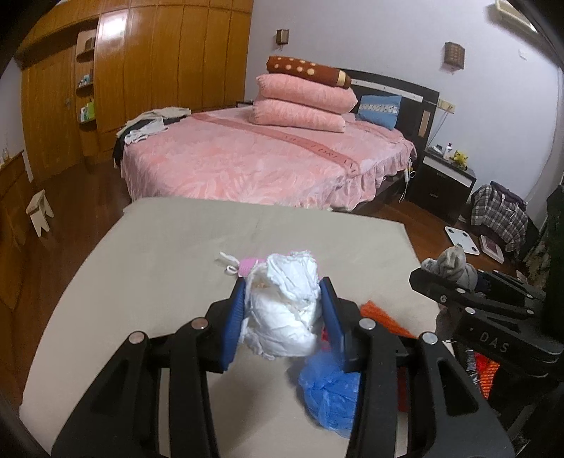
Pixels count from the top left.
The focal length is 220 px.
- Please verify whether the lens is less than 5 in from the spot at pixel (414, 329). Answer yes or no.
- no
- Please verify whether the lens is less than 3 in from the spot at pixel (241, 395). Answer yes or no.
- no
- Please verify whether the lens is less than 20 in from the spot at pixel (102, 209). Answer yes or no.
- no
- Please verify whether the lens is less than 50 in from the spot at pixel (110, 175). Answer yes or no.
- no
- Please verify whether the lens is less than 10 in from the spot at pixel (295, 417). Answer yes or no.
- yes
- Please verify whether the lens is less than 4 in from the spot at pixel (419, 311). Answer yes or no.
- no
